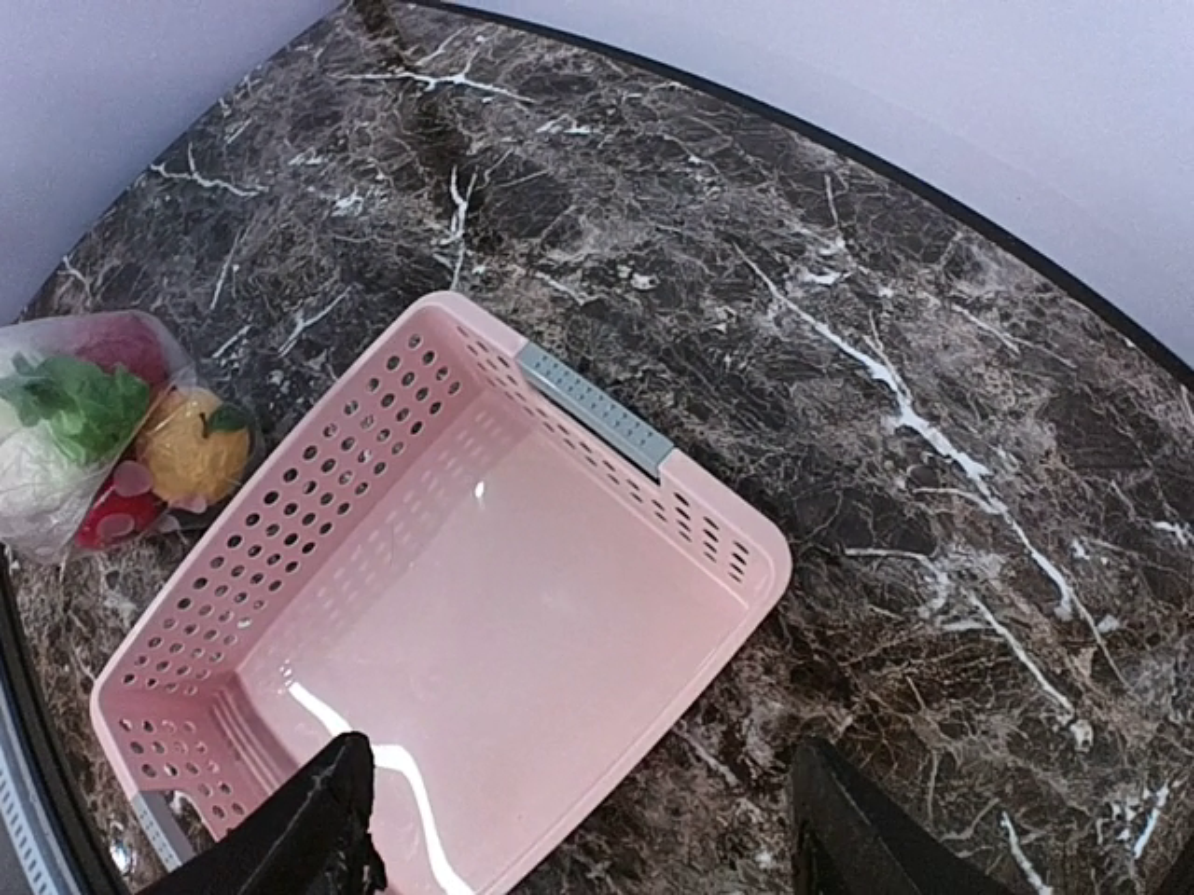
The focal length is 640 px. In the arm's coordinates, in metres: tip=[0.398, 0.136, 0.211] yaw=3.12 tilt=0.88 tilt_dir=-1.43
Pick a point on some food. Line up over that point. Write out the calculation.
Food: pixel (193, 442)
Spot straight below the gripper: (653, 743)
Offset right in the picture: about -0.258 m
Offset up in the picture: about 0.147 m
Picture right, in the arm's axes = (cos(yaw), sin(yaw)) = (cos(3.12), sin(3.12)) = (-1.000, 0.022)
Picture up, in the arm's axes = (-sin(yaw), cos(yaw)) = (-0.022, -1.000)
Move = offset right * picture right + offset up * picture up = -0.258 * (-1.000, 0.022) + 0.147 * (-0.022, -1.000) = (0.255, -0.153) m
Target = tip + move = (0.398, 0.136) + (0.255, -0.153) = (0.653, -0.017) m
Length of the move = sqrt(0.255^2 + (-0.153)^2) = 0.297 m
Lined up before the move (within 0.02 m)? 0.297 >= 0.02, so no
